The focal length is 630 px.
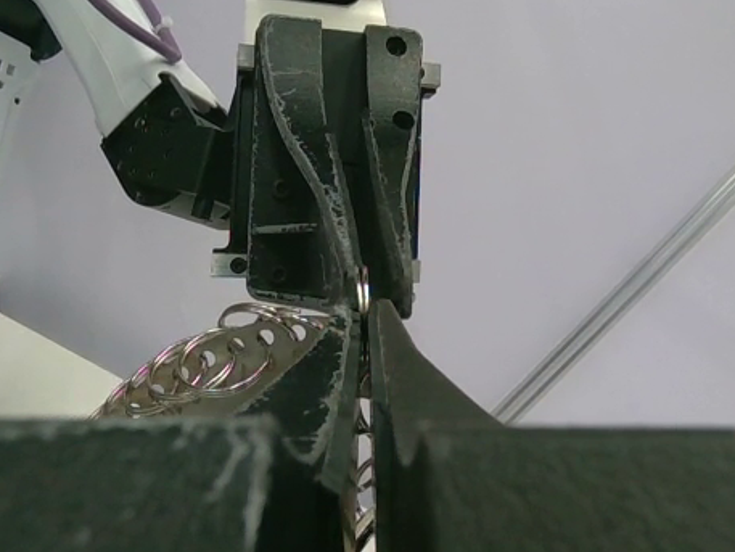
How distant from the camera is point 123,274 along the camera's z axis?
2.561 ft

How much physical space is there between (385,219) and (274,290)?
0.158 feet

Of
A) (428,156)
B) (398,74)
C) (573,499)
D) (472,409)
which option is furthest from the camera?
(428,156)

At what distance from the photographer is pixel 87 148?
0.706 metres

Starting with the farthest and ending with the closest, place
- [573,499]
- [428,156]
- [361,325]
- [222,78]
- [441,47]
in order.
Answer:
[428,156]
[441,47]
[222,78]
[361,325]
[573,499]

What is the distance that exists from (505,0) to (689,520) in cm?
81.1

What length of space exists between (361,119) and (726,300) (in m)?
0.819

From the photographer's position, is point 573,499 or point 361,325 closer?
point 573,499

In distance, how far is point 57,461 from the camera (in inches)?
1.32

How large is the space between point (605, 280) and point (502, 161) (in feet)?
0.930

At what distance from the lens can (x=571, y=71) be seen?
0.809 metres

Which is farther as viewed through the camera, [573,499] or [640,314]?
[640,314]

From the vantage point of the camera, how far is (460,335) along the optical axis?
952 mm

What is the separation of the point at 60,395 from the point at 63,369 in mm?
43

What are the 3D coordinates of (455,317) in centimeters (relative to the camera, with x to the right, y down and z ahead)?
(13.1, 6.1, 93.5)

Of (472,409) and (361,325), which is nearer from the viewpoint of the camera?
(472,409)

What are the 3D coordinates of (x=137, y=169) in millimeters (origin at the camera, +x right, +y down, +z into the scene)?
(-124, -58, 336)

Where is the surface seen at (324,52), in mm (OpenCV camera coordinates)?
(-16, -82, 225)

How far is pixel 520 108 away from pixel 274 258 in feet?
2.255

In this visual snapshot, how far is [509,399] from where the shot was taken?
1023 millimetres

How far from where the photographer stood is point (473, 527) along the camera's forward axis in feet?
0.103

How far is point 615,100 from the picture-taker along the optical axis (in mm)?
844

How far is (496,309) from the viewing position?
0.948 metres
